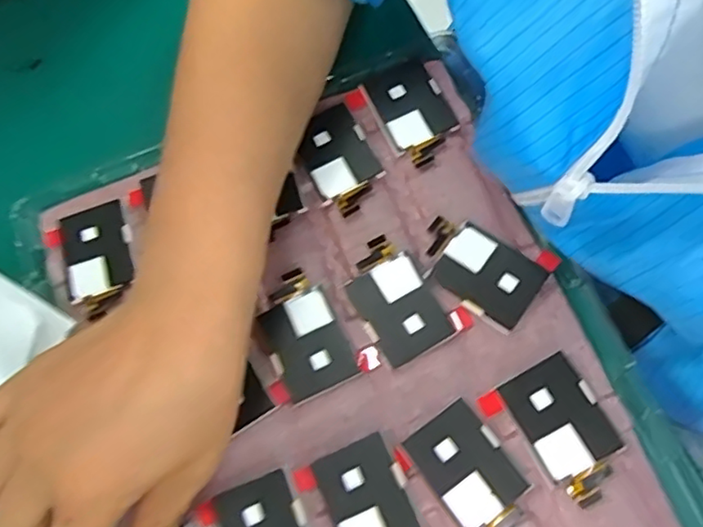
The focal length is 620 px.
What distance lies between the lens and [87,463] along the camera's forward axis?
21.0 centimetres

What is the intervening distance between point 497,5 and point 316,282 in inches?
5.93

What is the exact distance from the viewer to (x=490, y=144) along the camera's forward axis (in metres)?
0.26

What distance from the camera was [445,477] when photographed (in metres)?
0.26

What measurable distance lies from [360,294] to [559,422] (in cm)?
10.4

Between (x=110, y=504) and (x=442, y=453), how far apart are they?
0.13 metres

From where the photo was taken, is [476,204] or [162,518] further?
[476,204]

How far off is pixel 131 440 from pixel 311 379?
0.287 feet

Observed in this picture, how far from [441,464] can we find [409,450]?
0.01 m

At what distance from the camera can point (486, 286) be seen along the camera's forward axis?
283 millimetres

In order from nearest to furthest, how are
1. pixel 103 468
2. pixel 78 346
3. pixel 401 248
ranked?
1. pixel 103 468
2. pixel 78 346
3. pixel 401 248

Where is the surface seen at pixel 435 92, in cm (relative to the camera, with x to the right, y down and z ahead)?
(4.4, -8.9, 32.0)

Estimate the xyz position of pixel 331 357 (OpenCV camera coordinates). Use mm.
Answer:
(-9, 43, 283)

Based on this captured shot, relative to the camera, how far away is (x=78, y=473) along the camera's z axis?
0.21 m

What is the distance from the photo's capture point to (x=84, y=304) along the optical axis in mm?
305

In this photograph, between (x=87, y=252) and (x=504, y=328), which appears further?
(x=87, y=252)

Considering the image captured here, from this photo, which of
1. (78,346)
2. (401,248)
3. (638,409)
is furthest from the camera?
(401,248)

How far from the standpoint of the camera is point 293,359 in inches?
11.15

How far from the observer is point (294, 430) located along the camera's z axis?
0.28m

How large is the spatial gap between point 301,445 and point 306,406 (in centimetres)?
1.7

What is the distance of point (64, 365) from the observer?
23.7 centimetres

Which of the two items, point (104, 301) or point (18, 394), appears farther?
point (104, 301)

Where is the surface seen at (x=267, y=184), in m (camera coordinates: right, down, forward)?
(-0.036, -0.034, 0.268)
